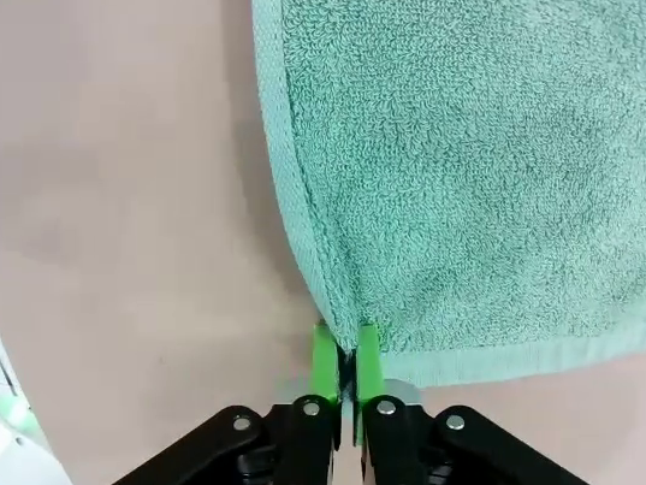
- depth margin the point at (392, 261) over the point at (298, 64): 0.02m
- the point at (398, 77) → the point at (597, 46) length: 0.07m
- lens-to-point at (472, 305) distance: 0.14m
- camera depth of the point at (575, 87): 0.12m
